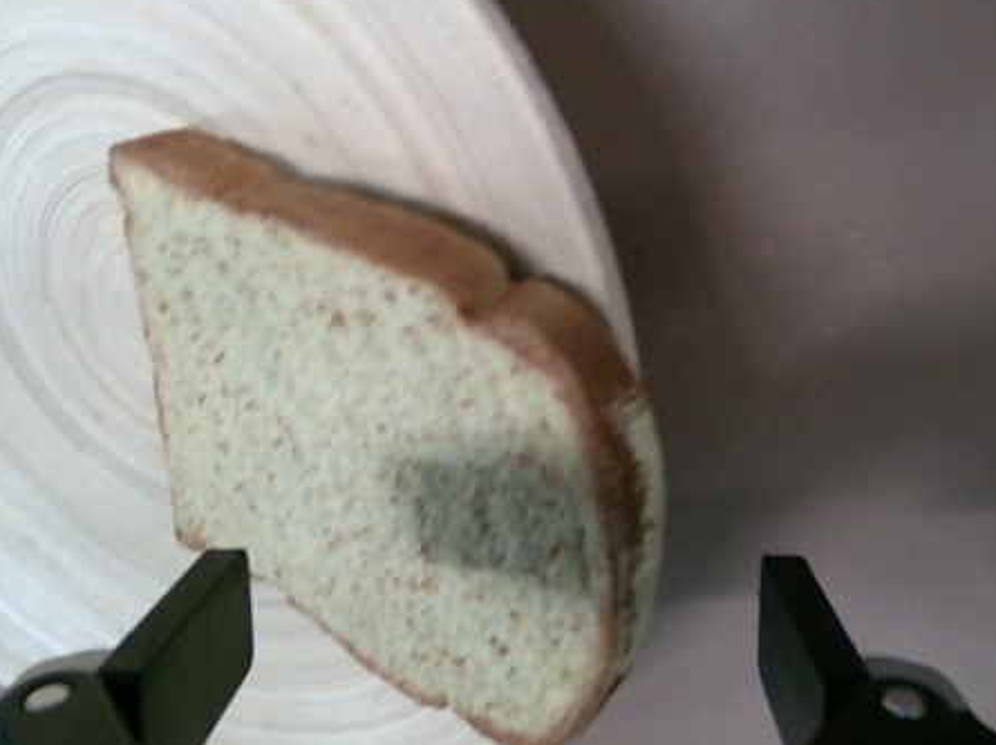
Q: If the plate located at [30, 54] were knocked straight sideways toward the farther of the photo's left and right edges, which edge would it head for, left or right?
A: right
Q: To move the plate located at [30, 54] farther from the frame's centre, would a left or right pan of the camera help?
A: right
